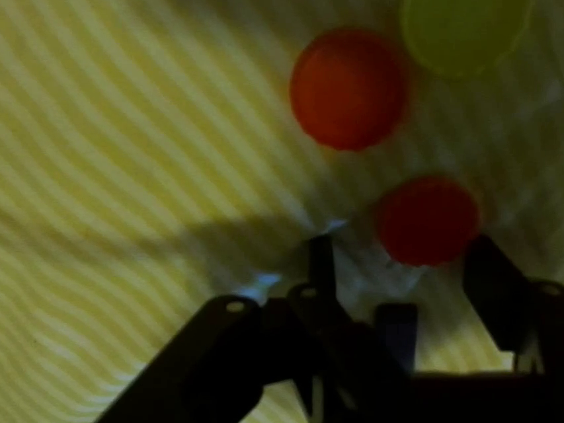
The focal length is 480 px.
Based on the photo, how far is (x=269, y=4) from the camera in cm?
12.1

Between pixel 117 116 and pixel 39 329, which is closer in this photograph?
pixel 117 116

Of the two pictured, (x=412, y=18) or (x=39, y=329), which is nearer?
(x=412, y=18)

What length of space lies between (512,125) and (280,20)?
2.76 inches

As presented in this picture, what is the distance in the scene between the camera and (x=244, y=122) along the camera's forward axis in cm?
13.7

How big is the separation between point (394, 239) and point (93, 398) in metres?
0.13

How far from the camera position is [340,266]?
161mm

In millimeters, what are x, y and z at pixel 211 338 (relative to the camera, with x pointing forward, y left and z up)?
(108, 15, -28)

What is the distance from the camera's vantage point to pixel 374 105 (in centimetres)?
12.9

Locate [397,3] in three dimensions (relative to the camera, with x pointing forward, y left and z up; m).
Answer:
(0.119, -0.029, 0.052)

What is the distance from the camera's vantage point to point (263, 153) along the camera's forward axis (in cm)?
14.2

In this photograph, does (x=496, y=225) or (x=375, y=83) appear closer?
(x=375, y=83)

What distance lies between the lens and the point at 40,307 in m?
0.17

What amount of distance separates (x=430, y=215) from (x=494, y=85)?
0.137ft

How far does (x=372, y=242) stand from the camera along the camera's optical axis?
6.13 inches

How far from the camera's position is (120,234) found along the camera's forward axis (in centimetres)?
15.7

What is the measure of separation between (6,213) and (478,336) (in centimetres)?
16.3
